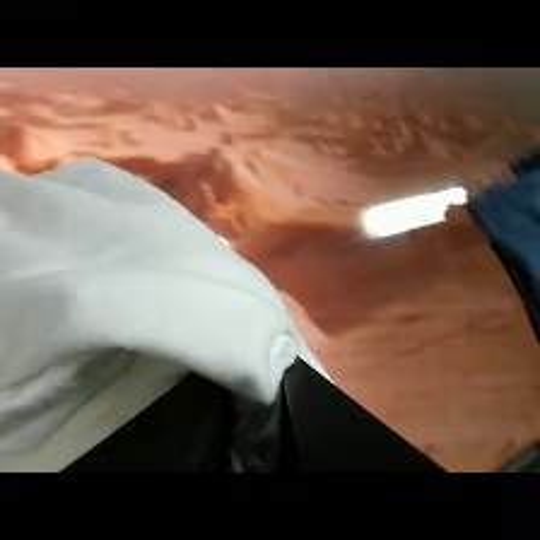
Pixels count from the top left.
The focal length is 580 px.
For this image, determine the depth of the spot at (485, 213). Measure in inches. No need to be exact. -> 30 in
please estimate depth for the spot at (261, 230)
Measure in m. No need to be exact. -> 0.59 m
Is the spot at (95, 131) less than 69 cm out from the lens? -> Yes
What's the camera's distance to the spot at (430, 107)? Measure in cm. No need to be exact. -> 77 cm
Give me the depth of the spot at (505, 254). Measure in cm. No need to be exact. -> 76 cm
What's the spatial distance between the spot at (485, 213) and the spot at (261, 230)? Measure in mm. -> 340 mm
